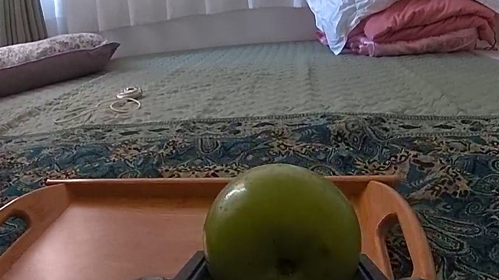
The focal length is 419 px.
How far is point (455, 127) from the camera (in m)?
0.601
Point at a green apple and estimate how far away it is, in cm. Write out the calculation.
Pixel: (281, 241)
Edges: (204, 242), (361, 242)
Apparent span = 361 - 204 = 157 px
True span ≈ 4.5 cm
Depth = focal length * true span / apparent span = 419 * 4.5 / 157 = 12.0 cm
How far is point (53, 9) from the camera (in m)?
1.631
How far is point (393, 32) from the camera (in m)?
1.252
